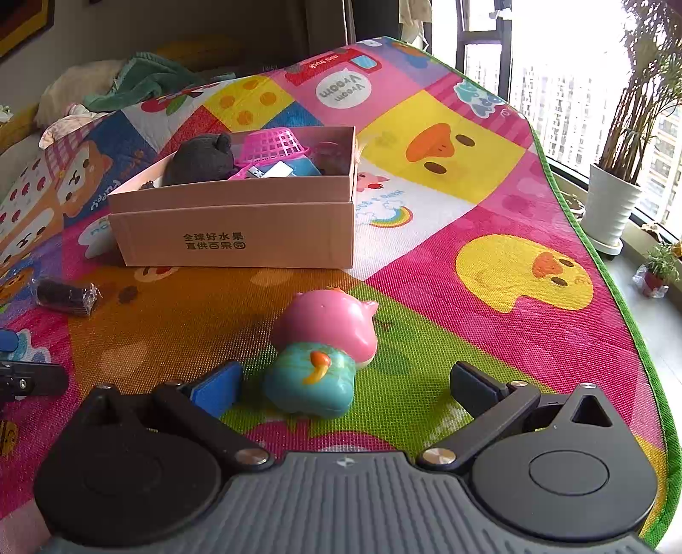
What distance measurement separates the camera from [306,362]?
125 mm

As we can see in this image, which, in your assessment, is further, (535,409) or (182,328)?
(182,328)

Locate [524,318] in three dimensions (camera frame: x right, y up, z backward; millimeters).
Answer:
(119, -20, -185)

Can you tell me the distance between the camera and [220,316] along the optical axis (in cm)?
19.0

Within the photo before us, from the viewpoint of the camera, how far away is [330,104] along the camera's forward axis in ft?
1.317

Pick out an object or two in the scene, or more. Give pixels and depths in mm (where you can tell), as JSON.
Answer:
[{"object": "dark plush toy", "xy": [200, 160], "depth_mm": 262}, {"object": "white plant pot", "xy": [612, 209], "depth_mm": 1083}, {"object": "pink cardboard box", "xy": [239, 239], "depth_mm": 213}, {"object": "colourful cartoon play mat", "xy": [469, 264], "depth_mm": 234}, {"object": "pink mesh basket", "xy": [273, 143]}]

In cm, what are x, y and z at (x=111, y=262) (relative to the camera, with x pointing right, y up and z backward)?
(-22.5, 2.5, -24.5)

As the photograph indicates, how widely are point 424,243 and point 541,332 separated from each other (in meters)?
0.123

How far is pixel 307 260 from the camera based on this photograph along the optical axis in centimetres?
22.2

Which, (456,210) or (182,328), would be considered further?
(456,210)

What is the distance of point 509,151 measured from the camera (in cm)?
39.7

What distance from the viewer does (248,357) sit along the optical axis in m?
0.166

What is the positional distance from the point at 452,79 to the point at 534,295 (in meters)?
0.471

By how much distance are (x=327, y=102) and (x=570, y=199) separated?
177.9 centimetres

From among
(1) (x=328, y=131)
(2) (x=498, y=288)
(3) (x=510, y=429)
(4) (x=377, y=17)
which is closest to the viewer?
(3) (x=510, y=429)

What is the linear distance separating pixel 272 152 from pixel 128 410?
0.919 ft

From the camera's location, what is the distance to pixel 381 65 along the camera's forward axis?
0.436 metres

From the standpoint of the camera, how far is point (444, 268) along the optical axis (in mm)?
230
